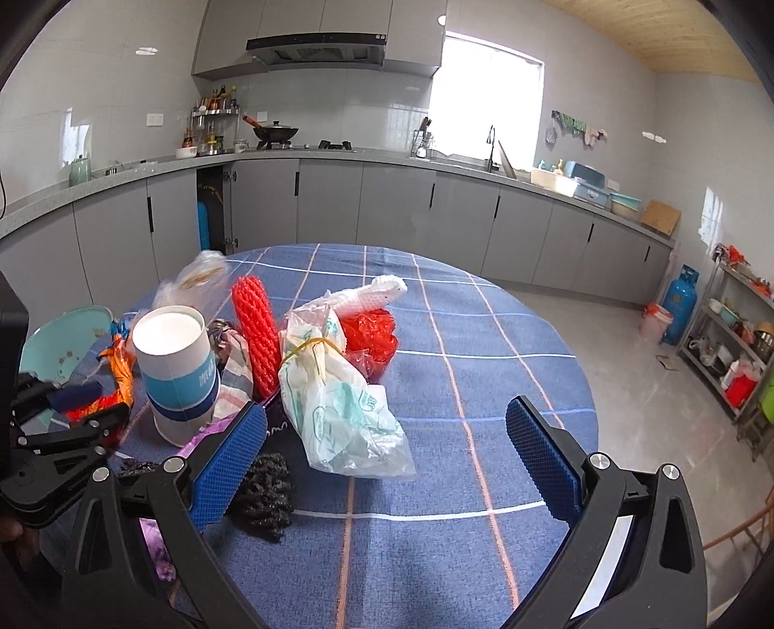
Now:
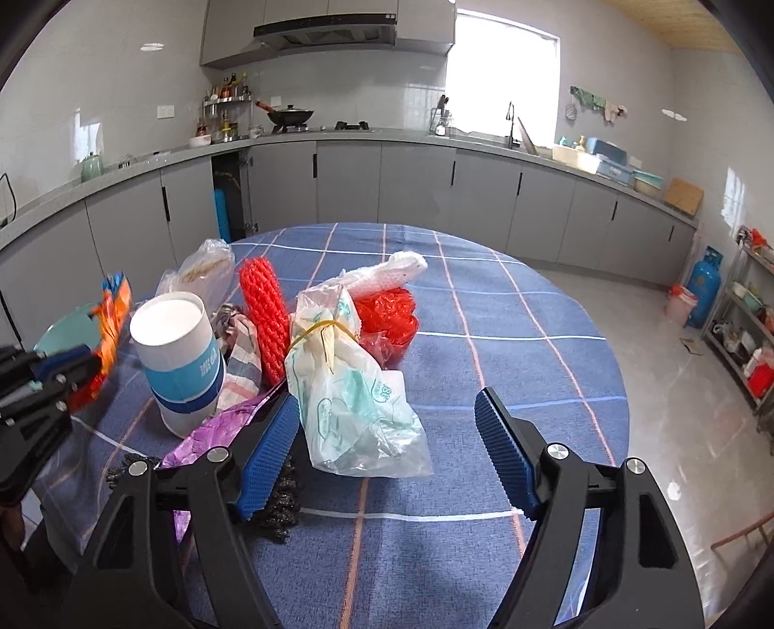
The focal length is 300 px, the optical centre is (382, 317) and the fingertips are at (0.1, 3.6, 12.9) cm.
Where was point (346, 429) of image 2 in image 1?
[338, 433]
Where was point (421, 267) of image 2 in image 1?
[401, 290]
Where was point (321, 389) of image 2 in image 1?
[316, 398]
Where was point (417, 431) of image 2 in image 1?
[400, 436]
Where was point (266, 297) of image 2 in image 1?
[258, 315]
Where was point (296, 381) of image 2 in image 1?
[290, 392]
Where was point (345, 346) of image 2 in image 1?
[335, 361]
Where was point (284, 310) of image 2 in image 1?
[274, 327]
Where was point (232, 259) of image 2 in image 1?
[227, 270]
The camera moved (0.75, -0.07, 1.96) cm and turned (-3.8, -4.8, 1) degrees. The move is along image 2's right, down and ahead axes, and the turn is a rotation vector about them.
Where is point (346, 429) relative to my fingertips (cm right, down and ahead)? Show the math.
In image 1: (338, 433)
Lens distortion: small
With the camera's turn undone = (338, 433) rotated by (3.8, 4.8, -1) degrees = (366, 410)
Disparity in x = 366 - 346 = 20 px
Pixels from centre = 366 - 382 = -16 px
Depth = (focal length * move right - pixels from centre * move ahead) / disparity = (300 * 0.75 - (-16) * 1.96) / 20 = (225 - (-31.36)) / 20 = 256.36 / 20 = 12.8 cm
Right of the camera: about -1.6 cm
Down from the camera: about 5.0 cm
From the fingertips = (right, down, depth) - fingertips = (-1.6, 5.0, 12.8) - (0.1, 3.6, 12.9) = (-1.7, 1.4, -0.1) cm
Between the fingers? maybe
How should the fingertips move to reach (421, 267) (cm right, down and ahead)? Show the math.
In image 1: (401, 290)
Lens distortion: small
With the camera's turn undone = (401, 290) rotated by (3.8, 4.8, -1) degrees = (426, 269)
Disparity in x = 426 - 421 = 5 px, too small to triangulate
Depth: about 26.8 cm
Right of the camera = (x - centre x) * depth / focal length = (421 - 382) * 26.8 / 300 = 3.5 cm
Down from the camera = (y - centre y) * depth / focal length = (267 - 317) * 26.8 / 300 = -4.5 cm
From the fingertips = (right, down, depth) - fingertips = (3.5, -4.5, 26.8) - (0.1, 3.6, 12.9) = (3.4, -8.1, 13.9) cm
Between the fingers? no
